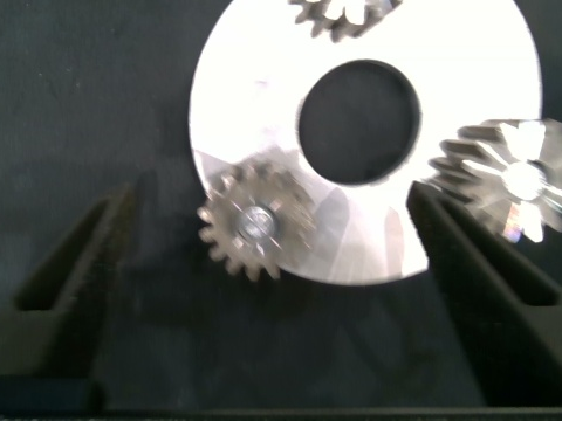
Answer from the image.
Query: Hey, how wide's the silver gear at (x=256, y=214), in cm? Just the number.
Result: 4.6
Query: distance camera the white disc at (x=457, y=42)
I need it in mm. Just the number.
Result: 153
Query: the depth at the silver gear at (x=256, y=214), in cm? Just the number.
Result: 14.7
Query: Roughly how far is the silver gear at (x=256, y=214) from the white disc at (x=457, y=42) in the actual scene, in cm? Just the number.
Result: 10.7
